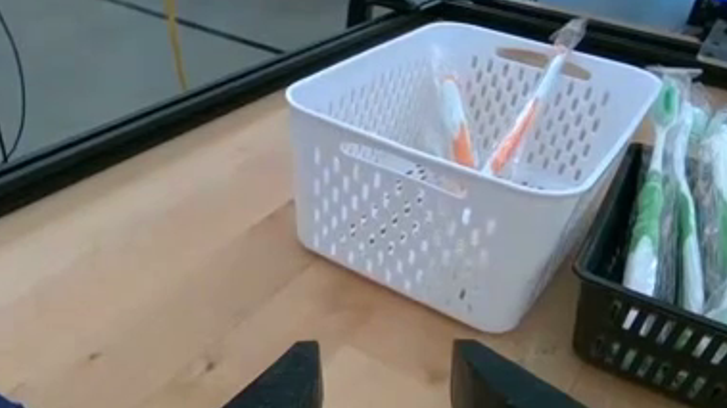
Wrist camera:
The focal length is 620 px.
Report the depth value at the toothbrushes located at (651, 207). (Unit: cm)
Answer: 32 cm.
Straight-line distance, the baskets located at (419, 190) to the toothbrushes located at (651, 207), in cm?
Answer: 13 cm.
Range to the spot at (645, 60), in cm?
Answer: 67 cm.
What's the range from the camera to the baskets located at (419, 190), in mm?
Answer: 268 mm.
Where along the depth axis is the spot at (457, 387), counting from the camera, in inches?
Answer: 4 in.
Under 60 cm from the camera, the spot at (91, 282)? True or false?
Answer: True.
